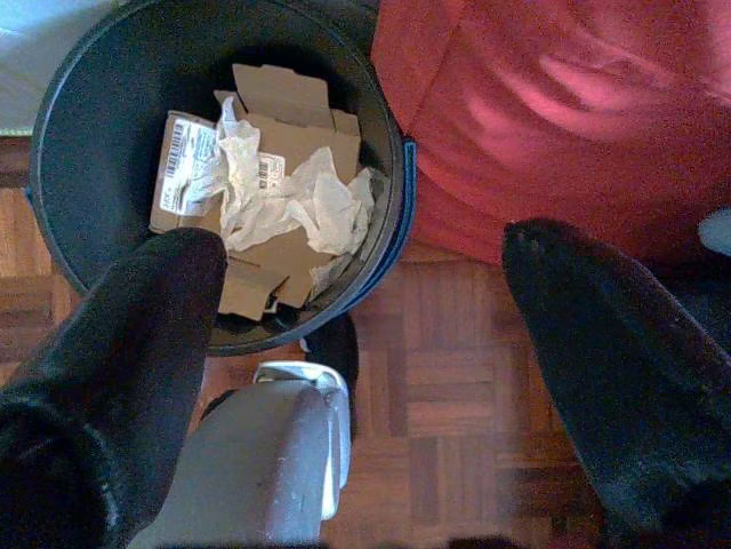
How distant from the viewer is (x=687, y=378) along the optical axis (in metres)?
0.056

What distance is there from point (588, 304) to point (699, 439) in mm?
23

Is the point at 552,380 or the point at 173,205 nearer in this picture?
the point at 552,380

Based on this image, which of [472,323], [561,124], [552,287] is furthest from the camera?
[472,323]

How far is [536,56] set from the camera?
0.228m

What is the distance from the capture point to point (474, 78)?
0.261m

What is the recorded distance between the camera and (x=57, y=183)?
0.376 meters

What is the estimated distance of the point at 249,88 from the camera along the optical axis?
47.0 centimetres

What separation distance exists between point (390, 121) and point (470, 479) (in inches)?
20.18

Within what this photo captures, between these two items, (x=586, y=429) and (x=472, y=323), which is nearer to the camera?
(x=586, y=429)

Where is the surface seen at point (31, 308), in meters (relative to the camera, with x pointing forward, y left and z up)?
(0.659, 0.474, -0.054)

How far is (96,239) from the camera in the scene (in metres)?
0.416

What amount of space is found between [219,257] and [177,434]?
0.037 meters

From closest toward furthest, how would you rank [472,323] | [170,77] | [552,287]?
[552,287] → [170,77] → [472,323]

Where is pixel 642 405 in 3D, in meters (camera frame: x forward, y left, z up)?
(0.062, -0.037, -0.018)

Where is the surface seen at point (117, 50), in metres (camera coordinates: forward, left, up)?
(0.377, 0.202, 0.179)

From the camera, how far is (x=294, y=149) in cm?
50.2

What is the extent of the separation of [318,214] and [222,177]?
119 mm

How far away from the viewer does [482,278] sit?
0.647 metres

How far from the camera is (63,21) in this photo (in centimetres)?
36.7

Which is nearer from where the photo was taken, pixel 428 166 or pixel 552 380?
pixel 552 380

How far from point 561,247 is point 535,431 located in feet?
2.116

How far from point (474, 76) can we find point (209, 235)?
214 millimetres
